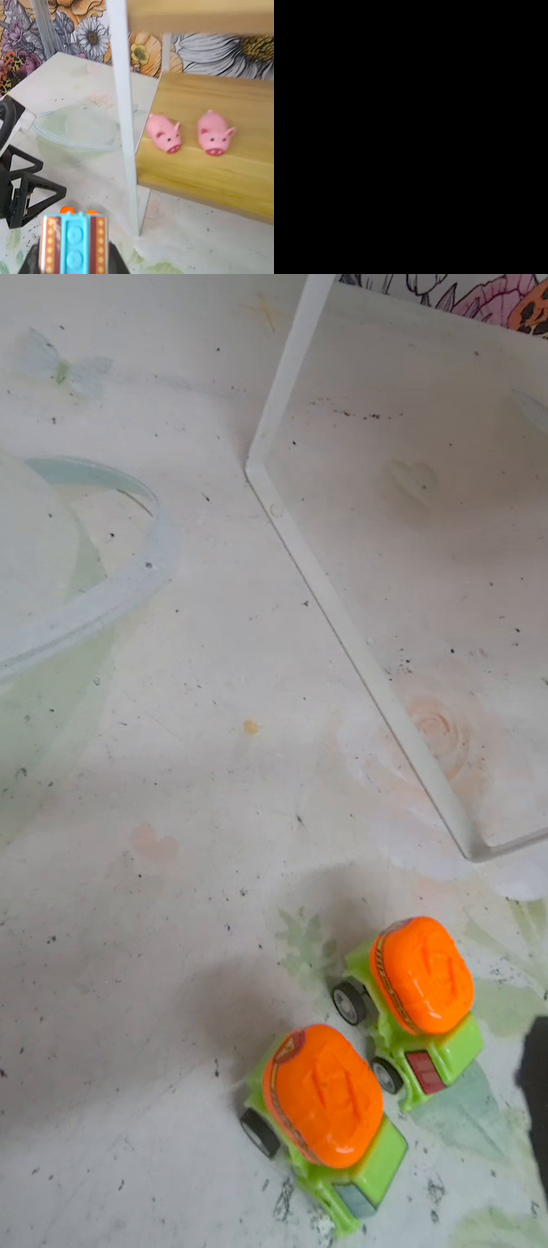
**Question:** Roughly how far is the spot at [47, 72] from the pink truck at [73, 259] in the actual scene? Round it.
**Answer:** Approximately 71 centimetres.

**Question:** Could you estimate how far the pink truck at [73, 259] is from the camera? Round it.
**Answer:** It's 8 centimetres away.

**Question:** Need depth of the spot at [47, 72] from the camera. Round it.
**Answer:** 69 centimetres.

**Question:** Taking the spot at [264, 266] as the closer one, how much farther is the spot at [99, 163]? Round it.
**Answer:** Close to 9 centimetres.

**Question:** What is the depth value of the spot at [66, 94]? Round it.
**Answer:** 61 centimetres, roughly.

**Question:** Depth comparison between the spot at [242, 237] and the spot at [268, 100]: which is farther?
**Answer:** The spot at [242, 237] is more distant.

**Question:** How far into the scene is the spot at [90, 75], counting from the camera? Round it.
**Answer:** Close to 67 centimetres.

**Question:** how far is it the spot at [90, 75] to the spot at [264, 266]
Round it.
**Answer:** Roughly 54 centimetres.

